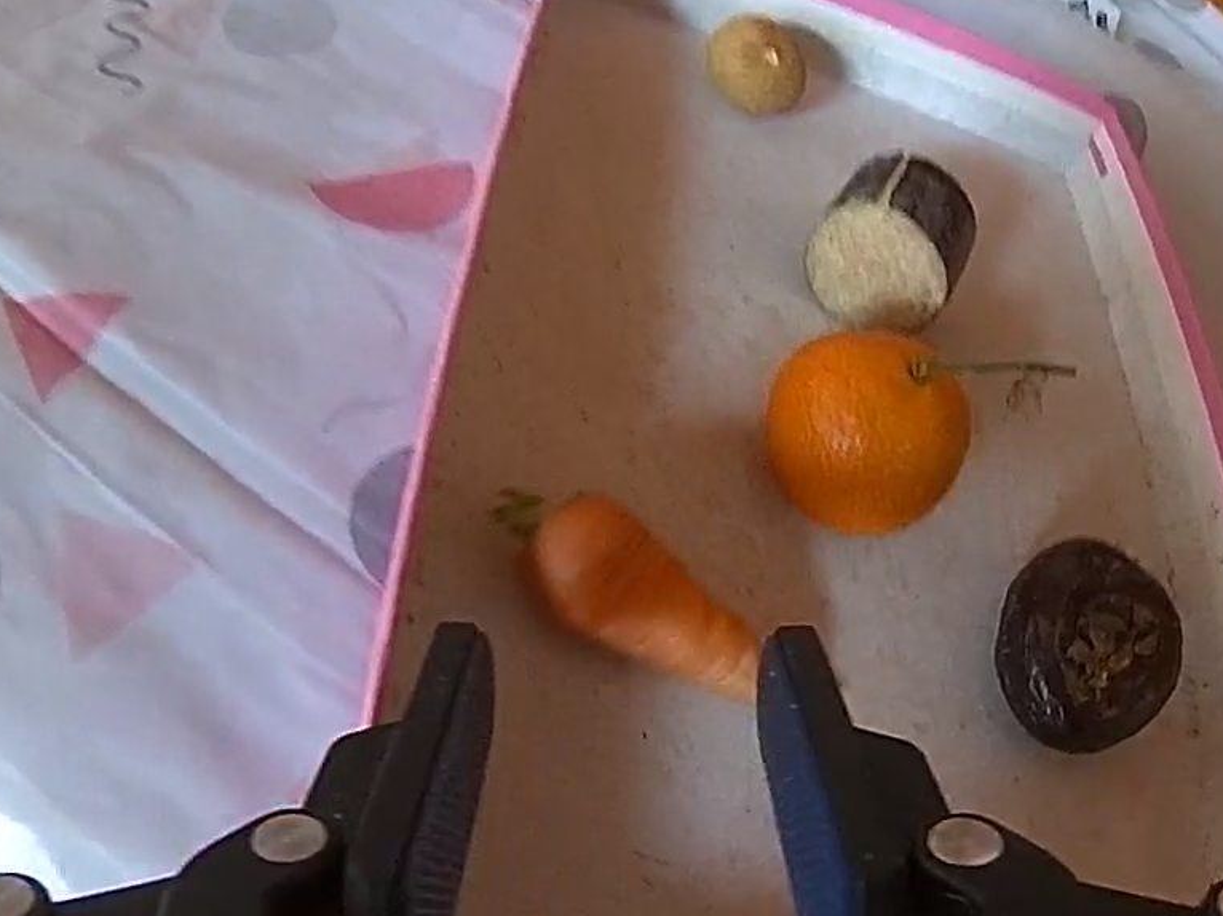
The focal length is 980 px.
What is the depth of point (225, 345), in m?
0.166
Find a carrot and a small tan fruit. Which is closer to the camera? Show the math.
Carrot: at (629, 584), depth ≈ 14.8 cm
Small tan fruit: at (757, 66), depth ≈ 23.5 cm
Depths: 14.8 < 23.5
Closer to the camera: carrot
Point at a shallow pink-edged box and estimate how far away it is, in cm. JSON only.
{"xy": [1027, 414], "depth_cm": 22.1}
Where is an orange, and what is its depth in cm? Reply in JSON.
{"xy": [869, 433], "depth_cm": 16.4}
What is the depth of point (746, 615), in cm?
16.8
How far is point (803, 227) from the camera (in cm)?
23.0
